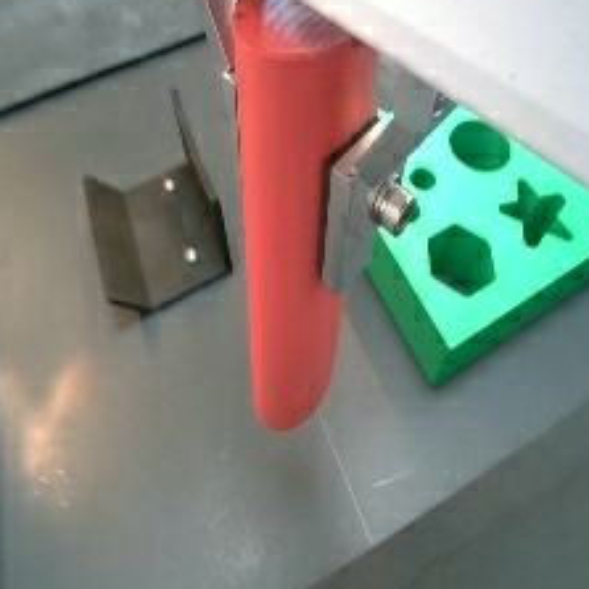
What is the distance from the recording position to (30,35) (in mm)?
484

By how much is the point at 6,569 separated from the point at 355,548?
0.245 meters

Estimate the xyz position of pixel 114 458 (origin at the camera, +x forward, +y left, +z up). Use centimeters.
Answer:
(31.1, 13.9, -9.5)

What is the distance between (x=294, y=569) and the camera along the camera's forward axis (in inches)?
10.90

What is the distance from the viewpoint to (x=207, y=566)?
27.8 cm

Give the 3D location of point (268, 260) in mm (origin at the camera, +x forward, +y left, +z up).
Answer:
(134, 9, 8)

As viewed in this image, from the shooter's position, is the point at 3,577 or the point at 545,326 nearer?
the point at 3,577

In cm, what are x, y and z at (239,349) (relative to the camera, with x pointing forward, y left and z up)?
(34.8, 4.7, -3.5)

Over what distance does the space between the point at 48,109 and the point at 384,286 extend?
432mm

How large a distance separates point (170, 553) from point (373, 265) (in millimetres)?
233

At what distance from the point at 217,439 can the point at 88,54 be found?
41.1 cm

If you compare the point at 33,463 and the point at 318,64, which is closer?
the point at 318,64

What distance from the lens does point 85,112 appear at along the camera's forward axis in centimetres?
48.7

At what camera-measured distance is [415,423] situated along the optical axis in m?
0.317

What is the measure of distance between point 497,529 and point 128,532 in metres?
0.246

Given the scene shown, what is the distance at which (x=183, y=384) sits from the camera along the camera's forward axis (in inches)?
13.20

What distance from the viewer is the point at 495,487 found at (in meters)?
0.280

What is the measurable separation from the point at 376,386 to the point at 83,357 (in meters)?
0.249

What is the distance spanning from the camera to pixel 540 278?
1.017 feet

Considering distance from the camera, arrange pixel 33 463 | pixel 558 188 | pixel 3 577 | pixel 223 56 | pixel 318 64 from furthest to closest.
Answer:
pixel 558 188 > pixel 33 463 > pixel 3 577 > pixel 223 56 > pixel 318 64

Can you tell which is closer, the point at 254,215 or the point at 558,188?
the point at 254,215

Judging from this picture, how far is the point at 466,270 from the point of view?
0.354 meters

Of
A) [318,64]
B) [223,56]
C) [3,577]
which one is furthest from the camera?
[3,577]
